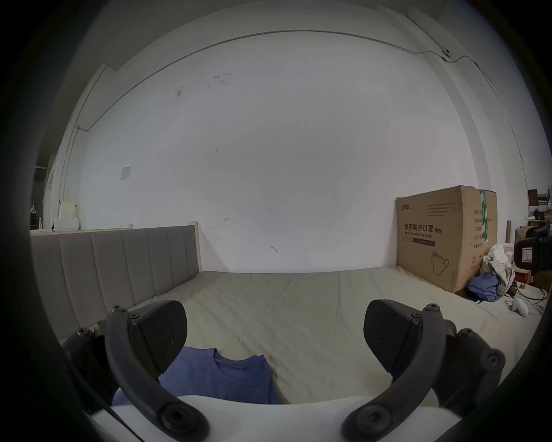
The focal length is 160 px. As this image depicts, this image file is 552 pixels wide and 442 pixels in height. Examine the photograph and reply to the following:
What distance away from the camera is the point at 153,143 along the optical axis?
4.061 feet

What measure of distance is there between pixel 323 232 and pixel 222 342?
89.0 centimetres

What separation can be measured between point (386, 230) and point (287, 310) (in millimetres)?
926

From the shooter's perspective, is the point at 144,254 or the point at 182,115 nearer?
the point at 144,254

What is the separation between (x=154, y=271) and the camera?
0.674m

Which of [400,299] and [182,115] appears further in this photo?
[182,115]

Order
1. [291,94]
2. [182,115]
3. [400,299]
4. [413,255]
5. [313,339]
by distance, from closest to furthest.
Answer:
[313,339] → [400,299] → [413,255] → [291,94] → [182,115]

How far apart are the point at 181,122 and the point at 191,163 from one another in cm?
50.9

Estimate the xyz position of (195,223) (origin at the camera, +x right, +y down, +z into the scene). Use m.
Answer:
(-0.625, 0.016, 1.160)

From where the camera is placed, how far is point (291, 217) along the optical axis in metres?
1.101

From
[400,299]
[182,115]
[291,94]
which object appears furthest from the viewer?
[182,115]

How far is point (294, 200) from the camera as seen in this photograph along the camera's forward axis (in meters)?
1.096

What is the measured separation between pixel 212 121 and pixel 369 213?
4.751ft

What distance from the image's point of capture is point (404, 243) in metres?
0.914

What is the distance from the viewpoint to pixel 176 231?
2.988ft

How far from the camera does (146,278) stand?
613 mm

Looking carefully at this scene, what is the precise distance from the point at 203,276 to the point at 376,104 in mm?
1966

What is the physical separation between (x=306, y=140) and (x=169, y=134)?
4.223 ft

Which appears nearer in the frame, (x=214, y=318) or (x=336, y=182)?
(x=214, y=318)

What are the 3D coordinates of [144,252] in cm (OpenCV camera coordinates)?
(-65.4, 15.5, 62.7)

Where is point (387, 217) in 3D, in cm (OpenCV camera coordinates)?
(81.3, -3.1, 102.0)

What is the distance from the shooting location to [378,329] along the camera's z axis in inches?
2.53

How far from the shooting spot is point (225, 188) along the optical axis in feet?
3.776
